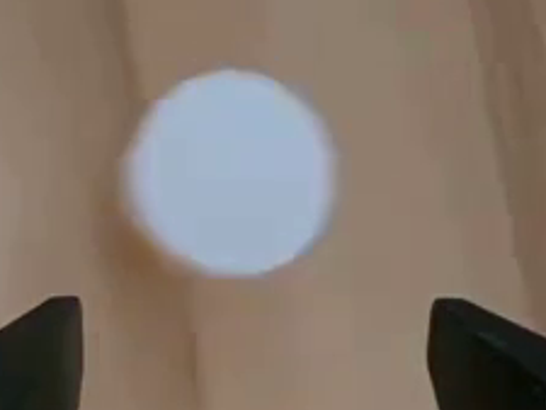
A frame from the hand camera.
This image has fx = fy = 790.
**What's the depth to the white cap at (231, 173) (centimeters)?**
The distance between the lens and the white cap at (231, 173) is 17.0cm.

**Give me the range from the camera to the spot at (350, 112). Use centimeters.**
From the lens, the spot at (350, 112) is about 25.2cm away.

**Is the spot at (527, 197) in excess of 20cm from the lens? Reply YES or NO.**
YES

**Need the farther of the spot at (498, 52) and the spot at (127, 6) from the camera.**
Checking the spot at (498, 52) against the spot at (127, 6), the farther from the camera turns out to be the spot at (498, 52).

**Tell me the depth offset from the spot at (52, 406) to the spot at (360, 86). Use centimeters.**
The spot at (360, 86) is more remote from the camera than the spot at (52, 406) by 16.7cm.

**Find the depth of the spot at (124, 137). Use centimeters.**
Measured from the camera, the spot at (124, 137) is 22.9cm away.

**What is the distance between the spot at (498, 52) and the spot at (124, 137), measured point to point (centimeters)?**
Measured in 3D, the distance from the spot at (498, 52) to the spot at (124, 137) is 12.9cm.

